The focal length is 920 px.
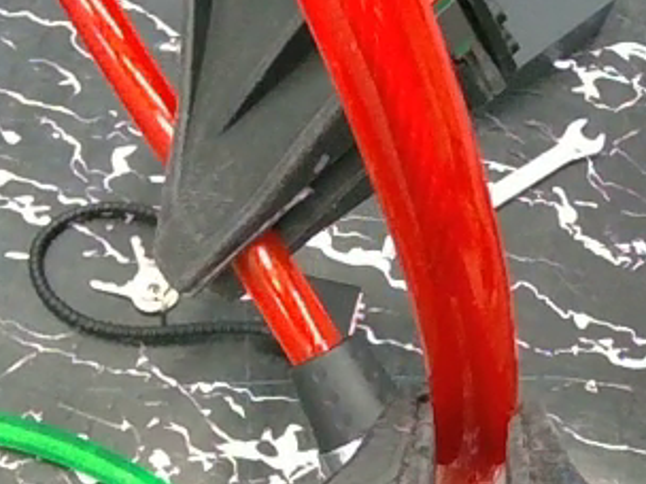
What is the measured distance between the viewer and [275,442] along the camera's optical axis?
0.380 meters

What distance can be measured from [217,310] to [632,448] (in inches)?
7.50

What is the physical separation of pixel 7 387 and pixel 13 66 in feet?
0.513

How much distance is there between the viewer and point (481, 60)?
0.743ft

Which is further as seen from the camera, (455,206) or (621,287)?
(621,287)

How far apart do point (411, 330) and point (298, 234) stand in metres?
0.186

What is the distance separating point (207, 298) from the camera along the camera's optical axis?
0.409 metres

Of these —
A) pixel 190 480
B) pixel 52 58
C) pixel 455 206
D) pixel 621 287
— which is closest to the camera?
pixel 455 206

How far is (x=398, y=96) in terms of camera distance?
100mm

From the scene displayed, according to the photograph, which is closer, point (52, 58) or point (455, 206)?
point (455, 206)

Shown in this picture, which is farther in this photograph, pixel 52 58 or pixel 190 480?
pixel 52 58

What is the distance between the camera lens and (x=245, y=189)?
21.8 cm

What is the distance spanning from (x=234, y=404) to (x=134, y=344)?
0.159 feet

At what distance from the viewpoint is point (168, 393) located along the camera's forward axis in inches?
15.26

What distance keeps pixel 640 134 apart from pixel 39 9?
0.303m

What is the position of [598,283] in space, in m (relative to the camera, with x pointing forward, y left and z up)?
(0.424, -0.132, -0.019)

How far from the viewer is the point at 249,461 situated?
0.376 meters

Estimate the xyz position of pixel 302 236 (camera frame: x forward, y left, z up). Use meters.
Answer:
(0.234, 0.004, 0.001)

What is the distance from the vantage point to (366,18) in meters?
0.097

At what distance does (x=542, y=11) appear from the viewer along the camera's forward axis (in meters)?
0.468

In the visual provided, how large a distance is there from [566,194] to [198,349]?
0.628ft

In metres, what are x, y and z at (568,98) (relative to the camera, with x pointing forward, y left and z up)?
(0.475, -0.130, 0.076)

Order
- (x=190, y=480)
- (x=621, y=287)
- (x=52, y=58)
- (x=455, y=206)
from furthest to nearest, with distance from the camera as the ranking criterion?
(x=52, y=58), (x=621, y=287), (x=190, y=480), (x=455, y=206)
